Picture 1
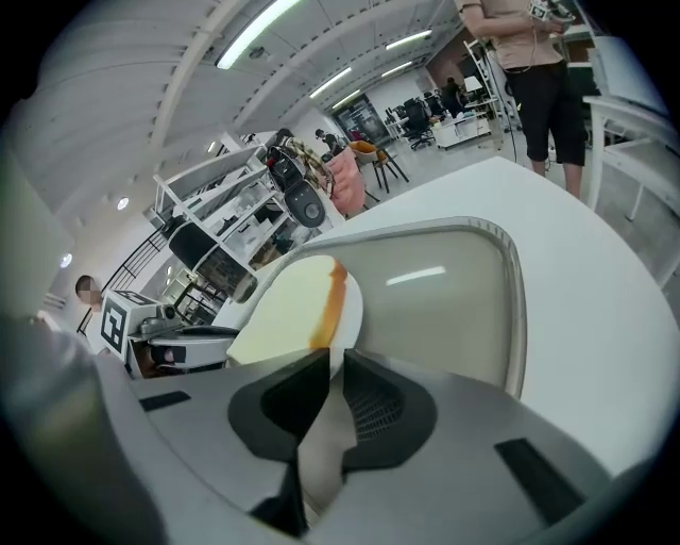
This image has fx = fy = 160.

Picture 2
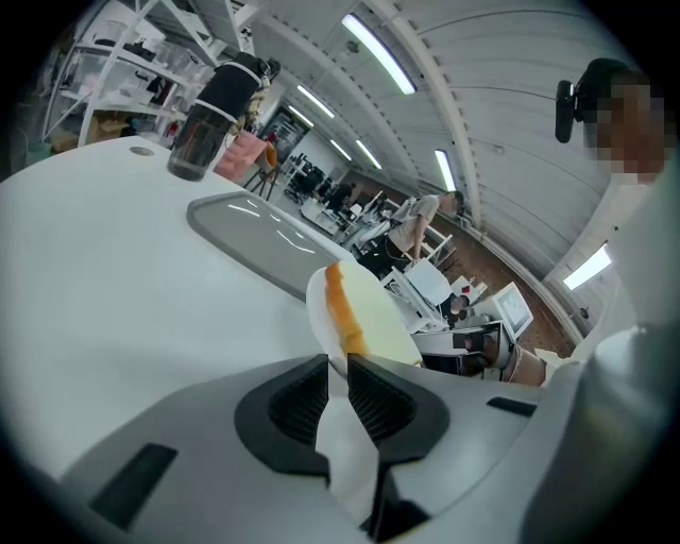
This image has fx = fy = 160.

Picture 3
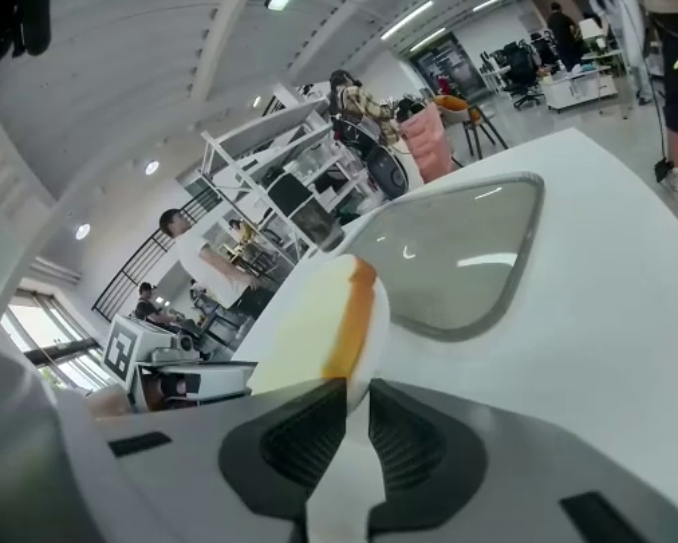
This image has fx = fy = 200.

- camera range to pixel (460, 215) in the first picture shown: 14.3 centimeters
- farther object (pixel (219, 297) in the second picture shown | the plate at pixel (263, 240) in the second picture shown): The plate at pixel (263, 240) in the second picture shown
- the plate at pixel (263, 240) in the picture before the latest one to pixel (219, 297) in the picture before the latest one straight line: 14.8 centimeters
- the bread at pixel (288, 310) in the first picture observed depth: 13.5 centimeters
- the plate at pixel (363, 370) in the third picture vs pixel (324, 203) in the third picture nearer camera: The plate at pixel (363, 370) in the third picture
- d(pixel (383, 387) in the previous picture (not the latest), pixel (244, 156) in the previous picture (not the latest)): 237.3 centimeters
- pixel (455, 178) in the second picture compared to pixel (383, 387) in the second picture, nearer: Pixel (383, 387) in the second picture
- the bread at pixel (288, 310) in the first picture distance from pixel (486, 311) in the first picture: 14.9 centimeters
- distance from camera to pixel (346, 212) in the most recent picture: 277.8 centimeters
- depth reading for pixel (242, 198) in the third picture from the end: 203.1 centimeters
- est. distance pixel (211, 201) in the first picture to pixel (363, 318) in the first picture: 224.9 centimeters
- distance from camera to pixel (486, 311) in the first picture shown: 8.1 centimeters
